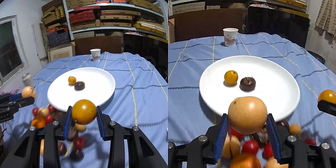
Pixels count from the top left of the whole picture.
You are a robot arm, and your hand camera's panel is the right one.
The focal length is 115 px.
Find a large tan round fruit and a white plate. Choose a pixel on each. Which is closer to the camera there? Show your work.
Large tan round fruit: pixel (247, 114), depth ≈ 10.0 cm
White plate: pixel (276, 81), depth ≈ 33.9 cm
Comparison: 10.0 < 33.9
Closer: large tan round fruit
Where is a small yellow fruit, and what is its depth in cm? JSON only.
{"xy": [230, 76], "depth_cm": 28.7}
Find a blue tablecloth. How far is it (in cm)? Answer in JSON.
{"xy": [173, 77], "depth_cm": 32.1}
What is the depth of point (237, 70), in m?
0.36
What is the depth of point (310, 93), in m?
0.32
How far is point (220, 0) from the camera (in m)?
1.06
